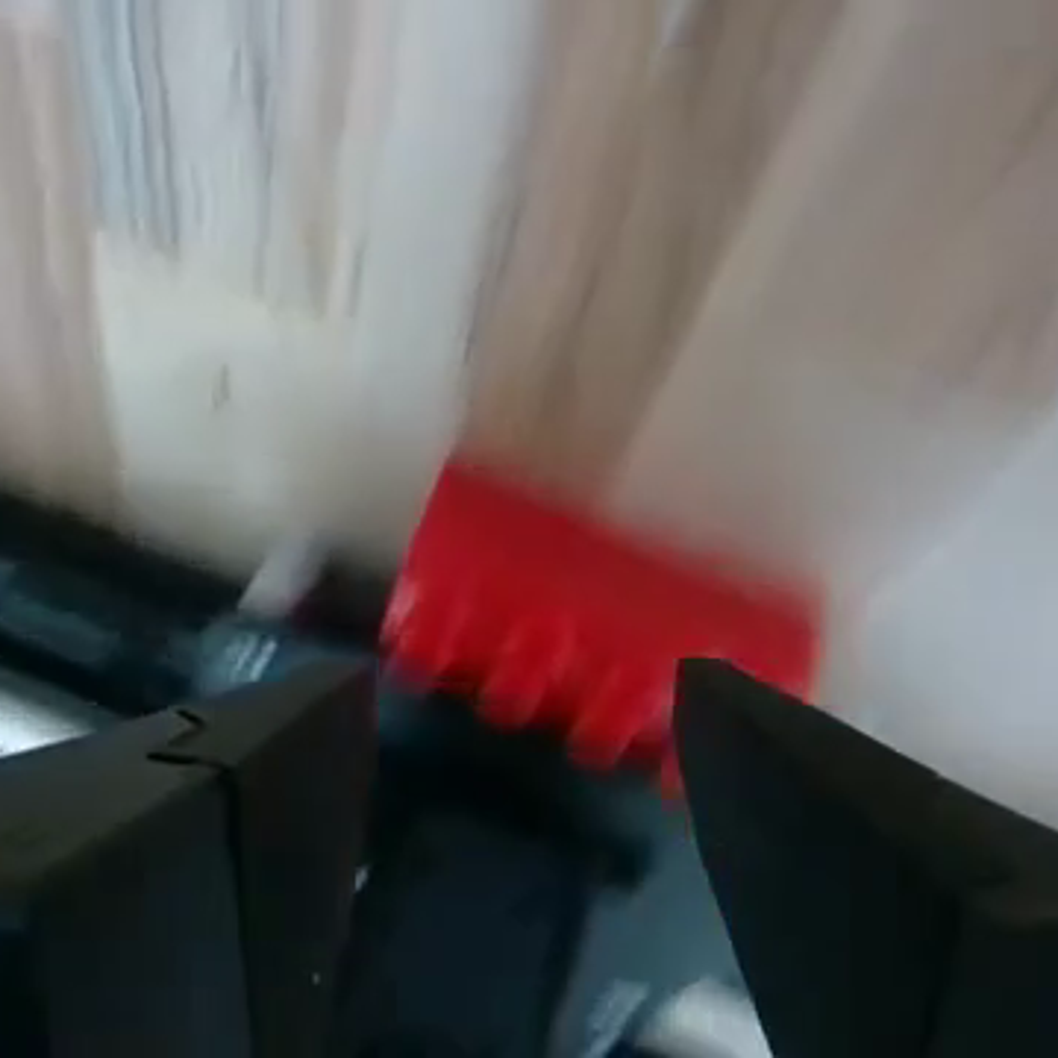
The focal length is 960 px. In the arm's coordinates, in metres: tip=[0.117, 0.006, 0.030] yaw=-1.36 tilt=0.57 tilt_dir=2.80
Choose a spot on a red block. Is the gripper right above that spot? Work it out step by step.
Red block: at (589, 624)
Spot straight below the gripper: (606, 449)
Error right in the picture ≈ 0.004 m
Error up in the picture ≈ -0.016 m
Picture right, in the arm's axes = (cos(yaw), sin(yaw)) = (cos(-1.36), sin(-1.36)) = (0.209, -0.978)
Picture up, in the arm's axes = (-sin(yaw), cos(yaw)) = (0.978, 0.209)
Move = error right × picture right + error up × picture up = 0.004 × (0.209, -0.978) + (-0.016) × (0.978, 0.209) = (-0.015, -0.007) m
Target = tip + move = (0.117, 0.006) + (-0.015, -0.007) = (0.102, -0.001) m
Length of the move = √((-0.015)² + (-0.007)²) = 0.017 m
Lined up (within 0.02 m)? 0.017 < 0.02, so yes
